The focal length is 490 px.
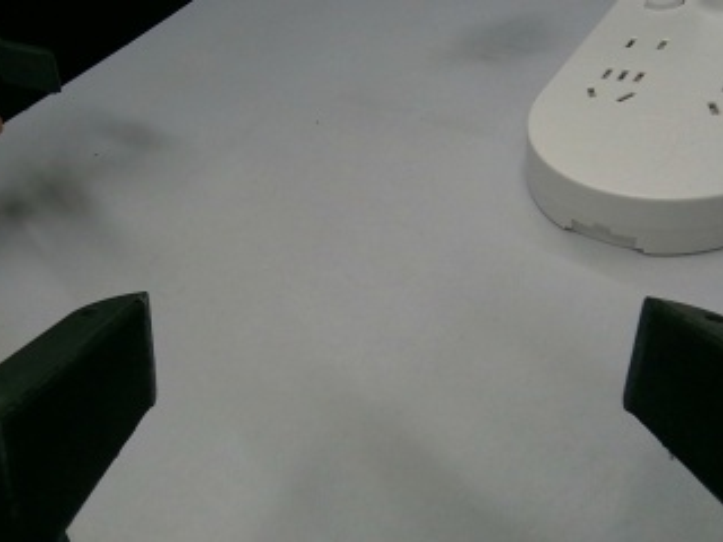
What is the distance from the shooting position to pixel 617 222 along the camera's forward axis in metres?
0.180

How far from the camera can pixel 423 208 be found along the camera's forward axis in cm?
23.6

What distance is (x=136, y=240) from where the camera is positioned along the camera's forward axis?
11.33 inches

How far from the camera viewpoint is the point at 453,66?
307 mm

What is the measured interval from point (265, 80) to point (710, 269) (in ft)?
1.024

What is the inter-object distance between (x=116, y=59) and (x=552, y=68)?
442 millimetres

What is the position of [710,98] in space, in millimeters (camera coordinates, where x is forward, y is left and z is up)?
(189, -130, 65)

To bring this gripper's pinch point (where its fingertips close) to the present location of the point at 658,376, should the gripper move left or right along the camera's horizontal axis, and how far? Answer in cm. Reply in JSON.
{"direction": "right", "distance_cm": 4.8}

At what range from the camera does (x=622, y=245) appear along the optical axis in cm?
19.1

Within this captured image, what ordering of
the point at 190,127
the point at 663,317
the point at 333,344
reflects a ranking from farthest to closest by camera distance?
the point at 190,127 → the point at 333,344 → the point at 663,317

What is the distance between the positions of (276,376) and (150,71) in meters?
0.381

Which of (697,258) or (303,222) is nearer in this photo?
(697,258)

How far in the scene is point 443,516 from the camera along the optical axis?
0.494 feet

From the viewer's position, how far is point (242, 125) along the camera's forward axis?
33.7 cm

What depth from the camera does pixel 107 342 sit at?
0.244ft

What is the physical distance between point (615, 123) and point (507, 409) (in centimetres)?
11.8

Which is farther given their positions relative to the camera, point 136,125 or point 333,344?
point 136,125

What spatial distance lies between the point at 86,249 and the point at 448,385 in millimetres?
241

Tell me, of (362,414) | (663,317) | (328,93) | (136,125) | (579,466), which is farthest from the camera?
(136,125)

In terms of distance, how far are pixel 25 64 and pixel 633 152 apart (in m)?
0.336

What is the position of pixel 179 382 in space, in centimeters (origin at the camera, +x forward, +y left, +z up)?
(21.1, 8.0, -4.9)

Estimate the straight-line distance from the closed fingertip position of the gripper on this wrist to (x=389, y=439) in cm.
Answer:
7.7

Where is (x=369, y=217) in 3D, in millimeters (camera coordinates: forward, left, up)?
(242, -4, 26)

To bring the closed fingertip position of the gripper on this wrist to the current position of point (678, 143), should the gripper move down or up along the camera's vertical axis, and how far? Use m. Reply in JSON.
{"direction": "up", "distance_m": 0.052}

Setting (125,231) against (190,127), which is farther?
(190,127)

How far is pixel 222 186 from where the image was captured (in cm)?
29.8

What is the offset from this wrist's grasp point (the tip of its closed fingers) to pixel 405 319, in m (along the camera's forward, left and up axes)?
(0.087, -0.014, -0.013)
